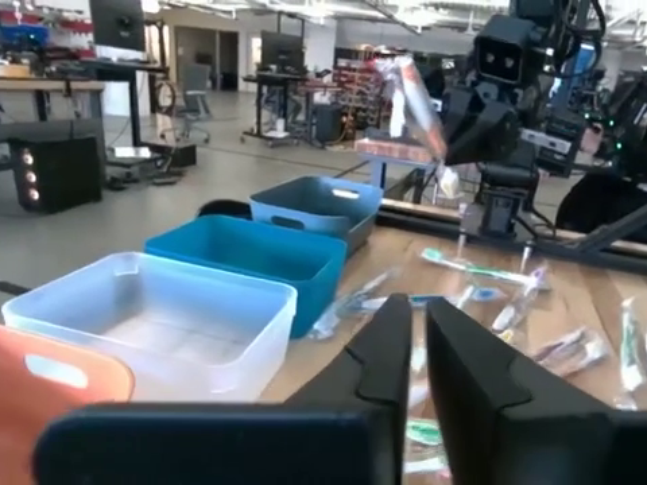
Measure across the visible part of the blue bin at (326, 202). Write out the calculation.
Actual size ~ 16.9 cm
Opposite edges: (268, 189), (374, 224)
Apparent size = sqrt((374 - 268)**2 + (224 - 189)**2) = 112 px
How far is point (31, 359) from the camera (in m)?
0.263
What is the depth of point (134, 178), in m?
3.891
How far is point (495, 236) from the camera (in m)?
0.753
